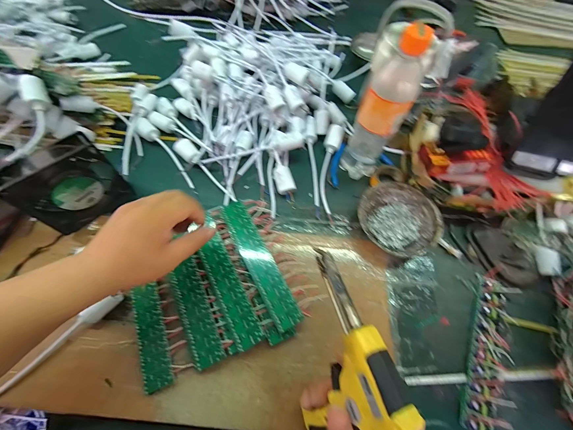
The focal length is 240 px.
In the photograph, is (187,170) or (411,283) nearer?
(411,283)

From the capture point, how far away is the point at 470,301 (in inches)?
14.49

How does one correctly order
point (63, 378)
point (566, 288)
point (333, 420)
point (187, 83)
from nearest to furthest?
point (333, 420), point (63, 378), point (566, 288), point (187, 83)

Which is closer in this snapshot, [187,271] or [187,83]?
[187,271]

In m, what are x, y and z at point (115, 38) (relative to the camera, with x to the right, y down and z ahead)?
(-0.455, -0.469, 0.649)

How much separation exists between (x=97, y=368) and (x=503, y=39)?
116.7 cm

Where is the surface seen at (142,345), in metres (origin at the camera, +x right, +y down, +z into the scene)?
(-0.188, 0.170, 0.320)

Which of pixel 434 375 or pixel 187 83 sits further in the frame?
pixel 187 83

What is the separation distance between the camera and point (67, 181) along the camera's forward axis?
0.345m

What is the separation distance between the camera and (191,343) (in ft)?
1.023

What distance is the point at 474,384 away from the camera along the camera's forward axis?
0.315m

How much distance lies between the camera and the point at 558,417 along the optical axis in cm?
30.8

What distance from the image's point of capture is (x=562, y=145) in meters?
0.335

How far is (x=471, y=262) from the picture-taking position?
1.302 feet

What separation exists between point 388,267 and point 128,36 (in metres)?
0.899

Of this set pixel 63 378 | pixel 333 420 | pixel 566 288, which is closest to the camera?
pixel 333 420

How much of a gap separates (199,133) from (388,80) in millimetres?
336

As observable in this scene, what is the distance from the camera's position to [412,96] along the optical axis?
30.8cm

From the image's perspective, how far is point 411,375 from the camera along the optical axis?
0.327 metres

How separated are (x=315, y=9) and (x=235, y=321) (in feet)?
2.703

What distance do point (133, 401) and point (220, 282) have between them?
0.174m

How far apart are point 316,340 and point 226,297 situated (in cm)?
13.7

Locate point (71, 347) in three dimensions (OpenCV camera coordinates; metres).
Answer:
(-0.287, 0.176, 0.327)
